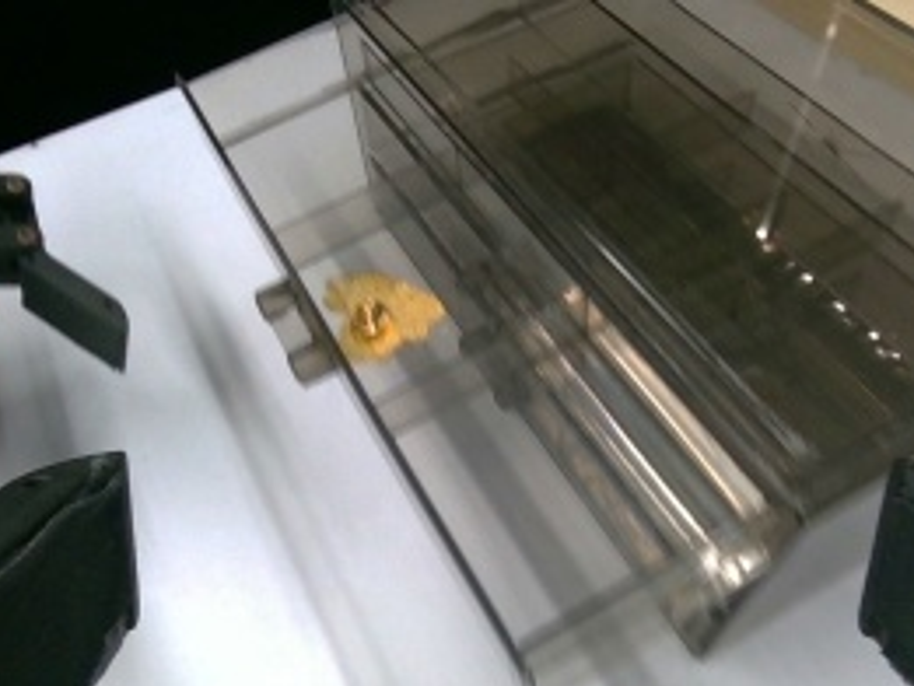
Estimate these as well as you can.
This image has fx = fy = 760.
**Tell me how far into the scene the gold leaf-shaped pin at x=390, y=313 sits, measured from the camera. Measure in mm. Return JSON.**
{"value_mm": 221}

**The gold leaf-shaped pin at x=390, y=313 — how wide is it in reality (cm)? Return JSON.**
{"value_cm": 2.7}

